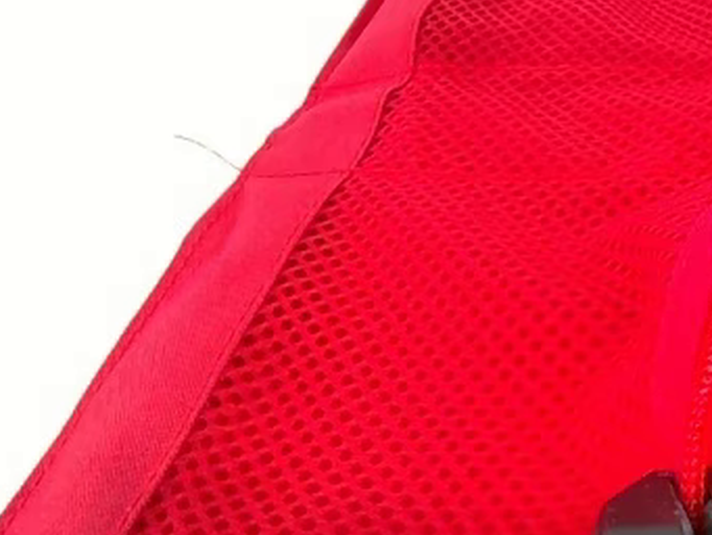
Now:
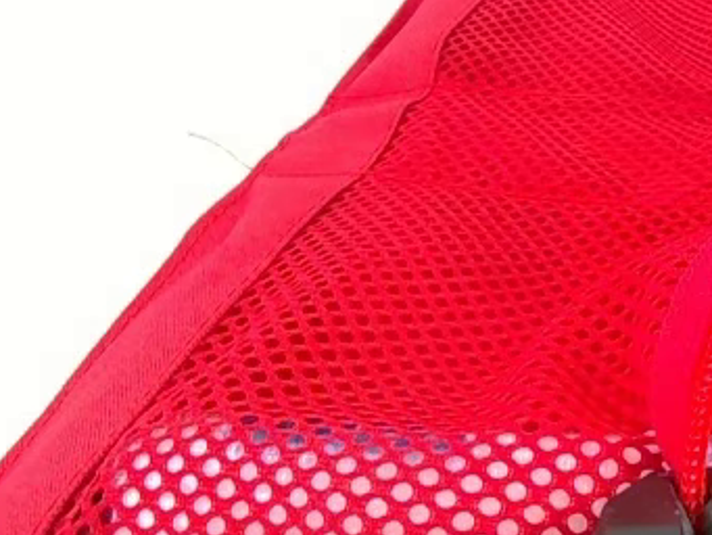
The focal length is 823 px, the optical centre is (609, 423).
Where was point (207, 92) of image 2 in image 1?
[330, 30]
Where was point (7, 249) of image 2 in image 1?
[173, 179]
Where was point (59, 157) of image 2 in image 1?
[206, 96]
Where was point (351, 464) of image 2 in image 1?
moved
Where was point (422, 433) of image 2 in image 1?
moved
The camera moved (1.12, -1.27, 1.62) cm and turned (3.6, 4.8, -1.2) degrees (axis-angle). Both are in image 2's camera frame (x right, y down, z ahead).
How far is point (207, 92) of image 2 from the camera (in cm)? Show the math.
Same point in image 1: (330, 30)
Lens distortion: small
With the camera's turn undone = (330, 30) rotated by (-3.6, -4.8, 1.2) degrees = (268, 74)
Shift in x = 268 − 207 = 61 px
Pixels from centre = 268 − 609 = -341 px
Depth = (focal length × move right − pixels from centre × move ahead) / shift = (823 × 1.12 − (-341) × 1.62) / 61 = (921.76 − (-552.42)) / 61 = 1474.18 / 61 = 24.2 cm
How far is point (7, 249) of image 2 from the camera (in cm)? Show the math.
Same point in image 1: (173, 179)
Lens distortion: too large to triangulate
Depth ≈ 19.2 cm
